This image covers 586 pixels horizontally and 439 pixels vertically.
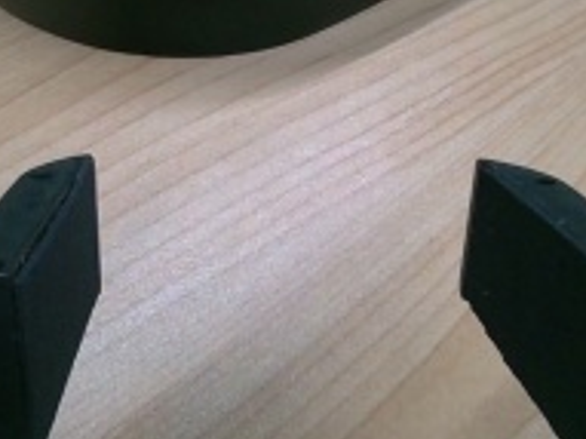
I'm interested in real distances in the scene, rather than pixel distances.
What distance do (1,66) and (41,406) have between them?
119 millimetres

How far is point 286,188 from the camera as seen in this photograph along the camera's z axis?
0.518 feet

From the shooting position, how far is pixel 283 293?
0.143m

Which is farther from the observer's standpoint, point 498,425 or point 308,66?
point 308,66

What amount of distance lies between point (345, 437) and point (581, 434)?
0.056 metres

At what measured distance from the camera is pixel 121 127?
15.9 centimetres

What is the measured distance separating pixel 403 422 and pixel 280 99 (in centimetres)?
8.4

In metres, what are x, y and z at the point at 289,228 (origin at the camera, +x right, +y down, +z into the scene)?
(-0.001, 0.002, 0.152)

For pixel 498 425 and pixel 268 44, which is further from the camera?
pixel 268 44

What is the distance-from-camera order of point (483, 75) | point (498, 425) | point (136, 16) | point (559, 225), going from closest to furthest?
point (559, 225), point (498, 425), point (136, 16), point (483, 75)

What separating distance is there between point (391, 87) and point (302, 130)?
31mm

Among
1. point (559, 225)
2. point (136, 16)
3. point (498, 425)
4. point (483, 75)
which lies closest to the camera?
point (559, 225)

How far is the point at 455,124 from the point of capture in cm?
17.8

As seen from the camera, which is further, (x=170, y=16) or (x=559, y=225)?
(x=170, y=16)

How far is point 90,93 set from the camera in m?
0.164

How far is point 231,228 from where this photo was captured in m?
0.149

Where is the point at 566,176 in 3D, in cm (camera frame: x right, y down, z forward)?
(6.7, -1.1, 17.4)

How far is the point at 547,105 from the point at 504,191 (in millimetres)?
107

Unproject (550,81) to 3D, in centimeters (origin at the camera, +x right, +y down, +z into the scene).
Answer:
(7.2, -3.9, 19.4)

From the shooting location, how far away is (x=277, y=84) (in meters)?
0.176

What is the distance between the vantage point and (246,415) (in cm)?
12.7

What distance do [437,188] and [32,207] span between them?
108 mm

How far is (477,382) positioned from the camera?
13.9 centimetres
